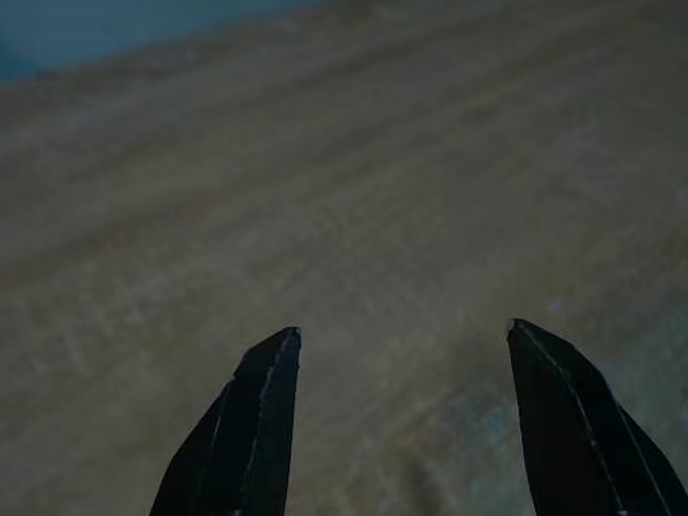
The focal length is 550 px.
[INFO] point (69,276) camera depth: 252 millimetres.
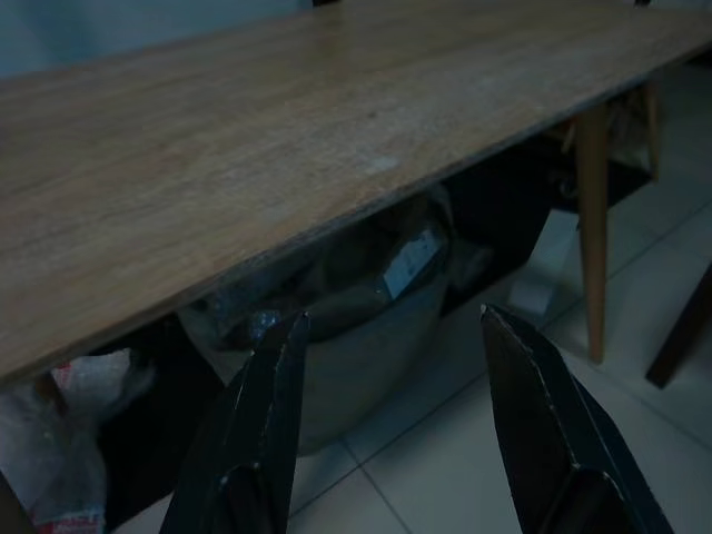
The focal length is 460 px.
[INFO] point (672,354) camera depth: 869 millimetres.
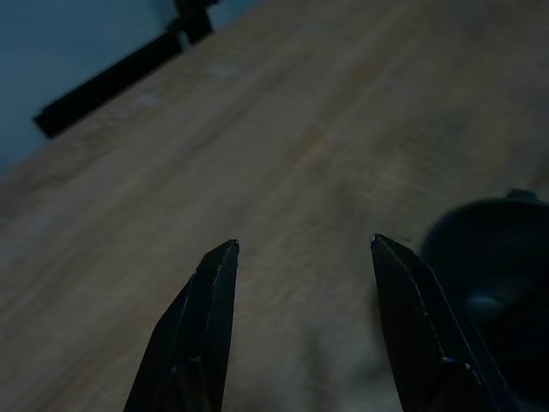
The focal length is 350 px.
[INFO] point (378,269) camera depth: 104 millimetres.
